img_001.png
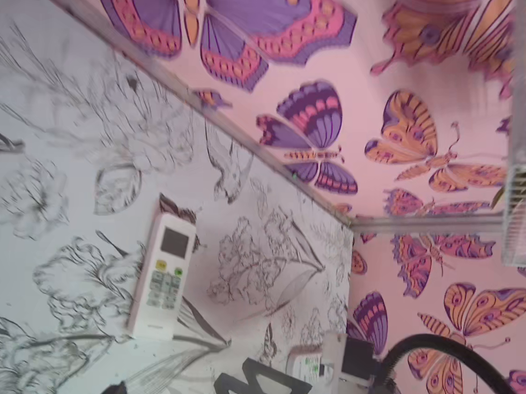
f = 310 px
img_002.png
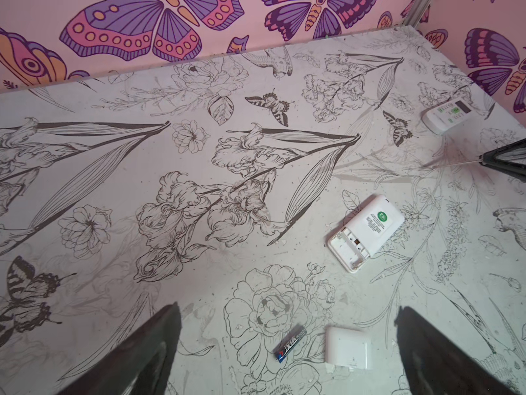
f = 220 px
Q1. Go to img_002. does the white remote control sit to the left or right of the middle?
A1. right

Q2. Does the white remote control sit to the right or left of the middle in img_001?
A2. left

